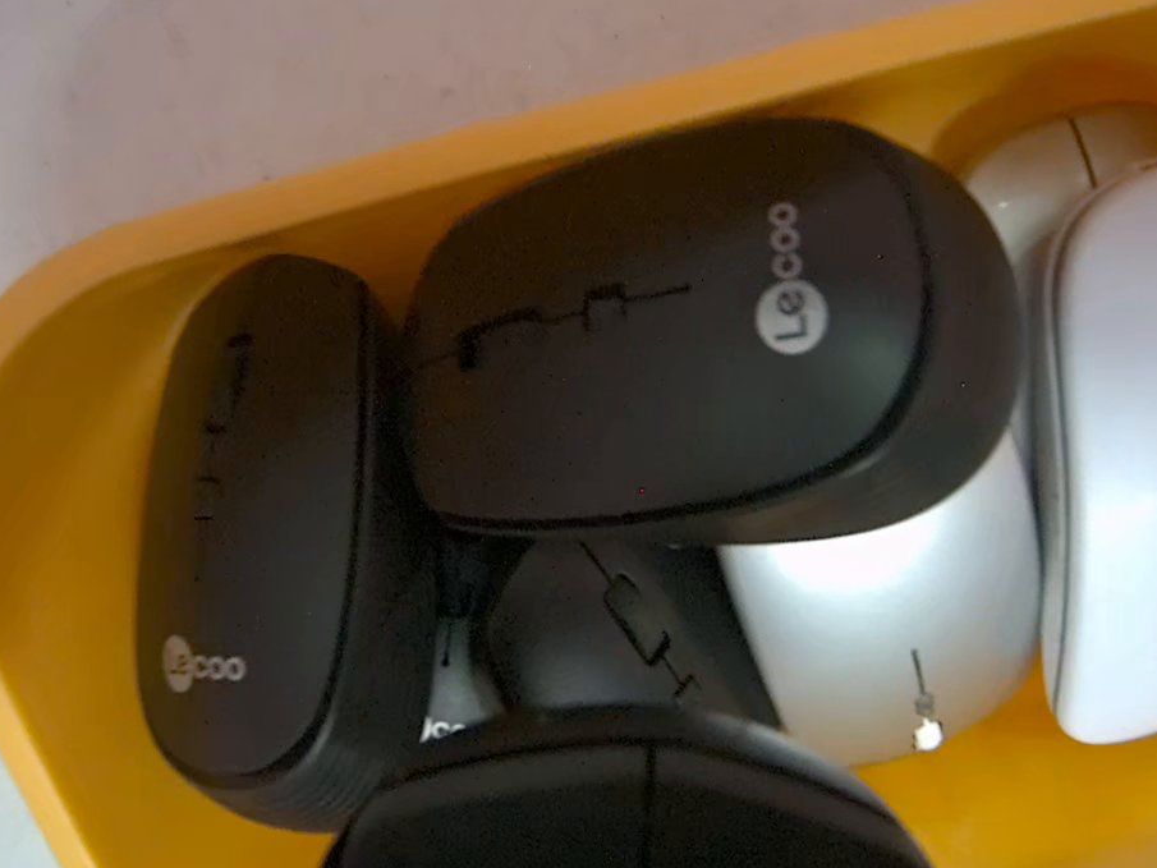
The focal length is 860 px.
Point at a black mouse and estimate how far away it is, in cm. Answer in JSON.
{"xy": [719, 333], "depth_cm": 12.5}
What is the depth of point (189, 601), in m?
0.144
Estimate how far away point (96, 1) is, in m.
0.159
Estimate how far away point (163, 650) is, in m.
0.146
